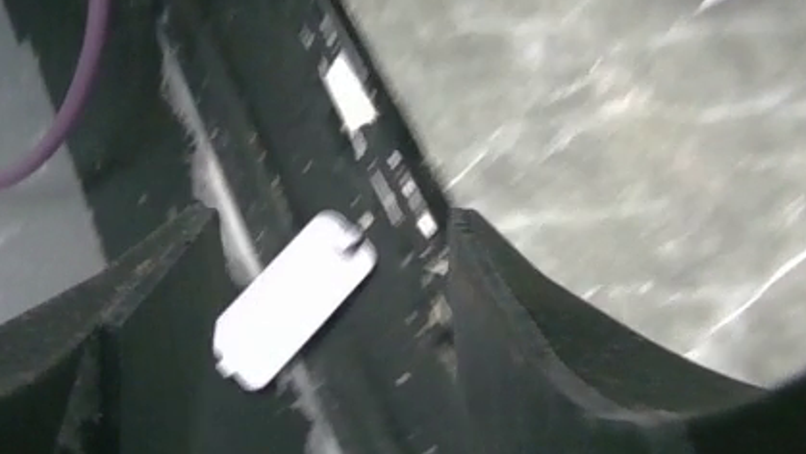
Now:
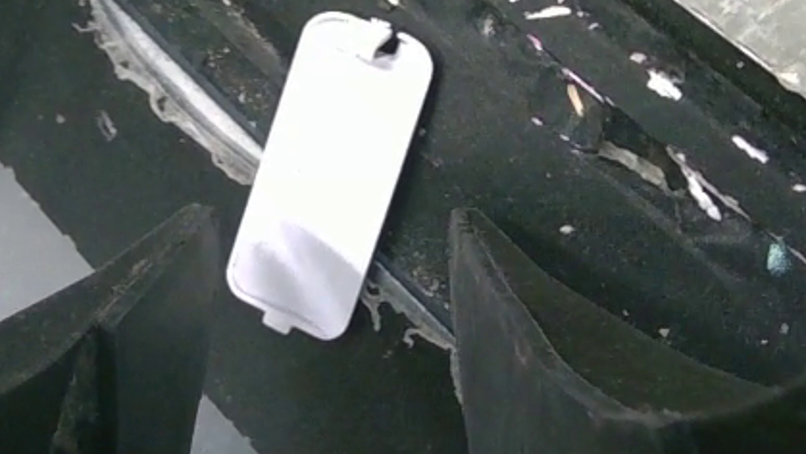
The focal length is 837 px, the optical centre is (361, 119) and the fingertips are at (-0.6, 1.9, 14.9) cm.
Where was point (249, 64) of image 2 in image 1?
[272, 221]
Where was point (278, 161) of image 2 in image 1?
[267, 280]
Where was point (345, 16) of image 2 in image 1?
[341, 217]
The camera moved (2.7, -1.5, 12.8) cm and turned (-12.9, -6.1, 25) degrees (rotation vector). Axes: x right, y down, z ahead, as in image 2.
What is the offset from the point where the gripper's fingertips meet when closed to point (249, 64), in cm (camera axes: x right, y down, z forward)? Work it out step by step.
In image 1: (272, 221)
Lens distortion: small
With the camera's turn undone = (272, 221) rotated by (12.9, 6.1, -25) degrees = (370, 46)
Parallax in x = 370 - 249 = 121 px
Pixels from centre = 370 - 361 = 9 px
Depth = (focal length · move right - pixels from centre · move ahead) / parallax = (837 · 2.7 - 9 · 12.8) / 121 = (2259.9 - 115.2) / 121 = 2144.7 / 121 = 17.7 cm
Right of the camera = (x - centre x) · depth / focal length = (249 - 361) · 17.7 / 837 = -2.4 cm
Down from the camera = (y - centre y) · depth / focal length = (64 - 119) · 17.7 / 837 = -1.2 cm
Offset = (right, down, depth) - fingertips = (-2.4, -1.2, 17.7) - (-0.6, 1.9, 14.9) = (-1.8, -3.1, 2.8) cm
Between the fingers? no
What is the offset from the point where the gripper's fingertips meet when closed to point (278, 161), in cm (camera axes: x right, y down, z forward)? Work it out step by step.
In image 1: (267, 280)
Lens distortion: small
With the camera's turn undone = (267, 280) rotated by (12.9, 6.1, -25) degrees = (390, 100)
Parallax in x = 390 - 278 = 112 px
Pixels from centre = 390 - 361 = 29 px
Depth = (focal length · move right - pixels from centre · move ahead) / parallax = (837 · 2.7 - 29 · 12.8) / 112 = (2259.9 - 371.2) / 112 = 1888.7 / 112 = 16.9 cm
Right of the camera = (x - centre x) · depth / focal length = (278 - 361) · 16.9 / 837 = -1.7 cm
Down from the camera = (y - centre y) · depth / focal length = (161 - 119) · 16.9 / 837 = 0.8 cm
Offset = (right, down, depth) - fingertips = (-1.7, 0.8, 16.9) - (-0.6, 1.9, 14.9) = (-1.1, -1.1, 2.0) cm
Between the fingers? no
